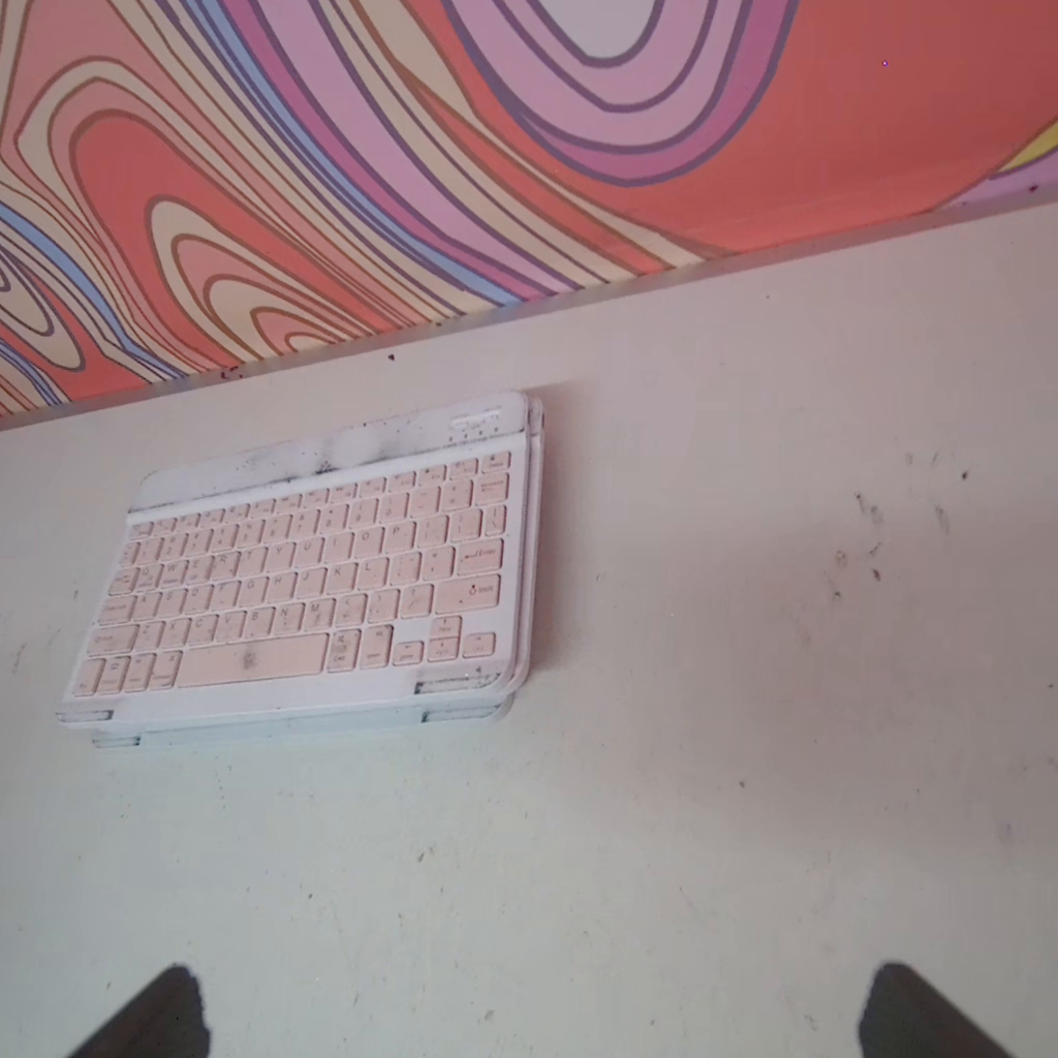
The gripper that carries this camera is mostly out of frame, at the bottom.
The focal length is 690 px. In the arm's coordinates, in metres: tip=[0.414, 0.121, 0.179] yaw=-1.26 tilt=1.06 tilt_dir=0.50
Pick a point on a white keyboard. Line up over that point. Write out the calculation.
White keyboard: pixel (318, 593)
Going straight down, the gripper lands at: (692, 1055)
Offset right in the picture ≈ -0.156 m
Offset up in the picture ≈ 0.180 m
Picture right, in the arm's axes = (cos(yaw), sin(yaw)) = (cos(-1.26), sin(-1.26)) = (0.306, -0.952)
Picture up, in the arm's axes = (-sin(yaw), cos(yaw)) = (0.952, 0.306)
Move = offset right × picture right + offset up × picture up = -0.156 × (0.306, -0.952) + 0.180 × (0.952, 0.306) = (0.124, 0.204) m
Target = tip + move = (0.414, 0.121) + (0.124, 0.204) = (0.538, 0.325) m
Distance to move = √(0.124² + 0.204²) = 0.239 m
Lined up already (within 0.02 m)? 0.239 ≥ 0.02, so no
